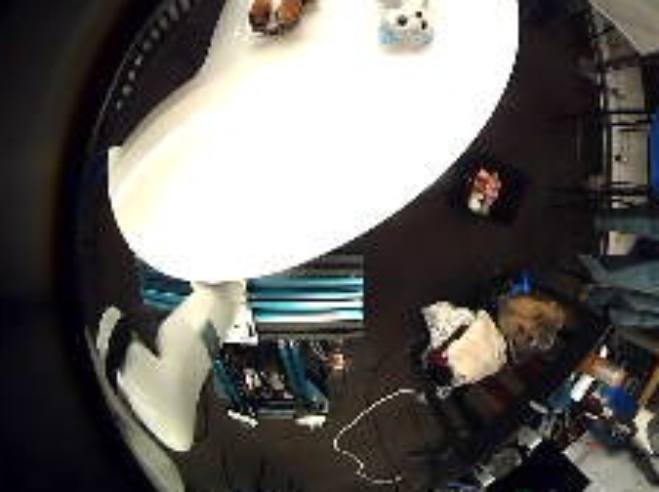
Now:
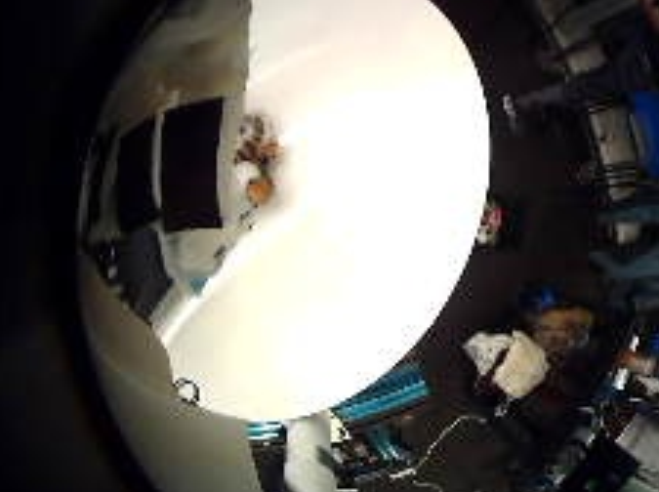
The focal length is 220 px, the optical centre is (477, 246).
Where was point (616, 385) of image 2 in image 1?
[573, 394]
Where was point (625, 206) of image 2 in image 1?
[626, 215]
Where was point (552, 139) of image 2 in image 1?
[569, 138]
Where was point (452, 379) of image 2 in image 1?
[401, 343]
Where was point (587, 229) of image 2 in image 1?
[578, 238]
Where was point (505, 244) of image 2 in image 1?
[496, 218]
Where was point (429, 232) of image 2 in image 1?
[423, 113]
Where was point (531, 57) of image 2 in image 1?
[573, 61]
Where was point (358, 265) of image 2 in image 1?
[337, 115]
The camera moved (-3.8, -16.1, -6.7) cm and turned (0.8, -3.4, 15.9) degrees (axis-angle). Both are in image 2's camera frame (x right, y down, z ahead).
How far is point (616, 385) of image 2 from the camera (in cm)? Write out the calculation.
In image 1: (573, 394)
Lens distortion: too large to triangulate
Estimated depth ≈ 87.4 cm
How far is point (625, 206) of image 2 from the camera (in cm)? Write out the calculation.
In image 1: (626, 215)
Lens distortion: too large to triangulate
Estimated depth ≈ 110.6 cm
